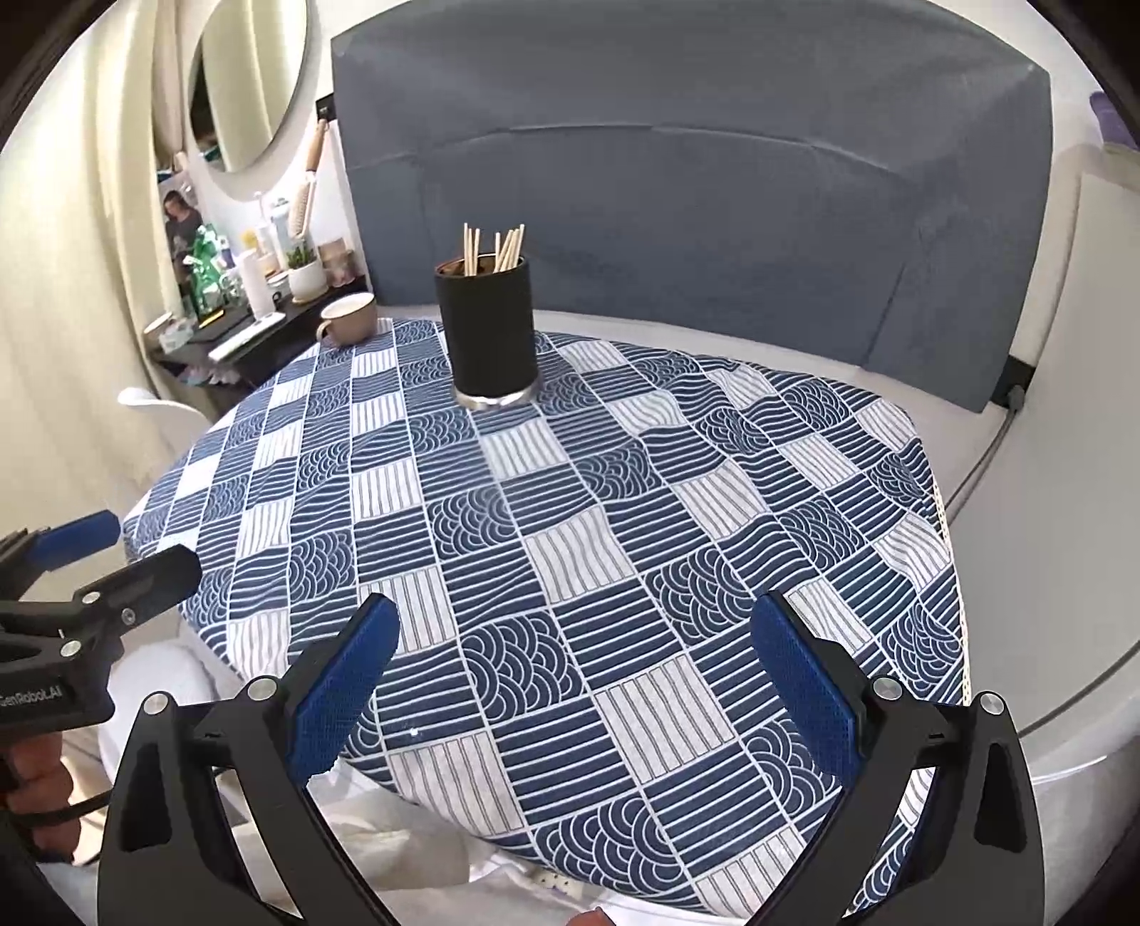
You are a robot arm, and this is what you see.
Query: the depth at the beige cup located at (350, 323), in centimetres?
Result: about 64.4 centimetres
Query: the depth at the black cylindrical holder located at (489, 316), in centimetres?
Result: about 43.9 centimetres
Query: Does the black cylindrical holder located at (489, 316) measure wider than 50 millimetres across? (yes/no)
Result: yes
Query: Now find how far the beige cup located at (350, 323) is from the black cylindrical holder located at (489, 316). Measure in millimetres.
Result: about 362 millimetres
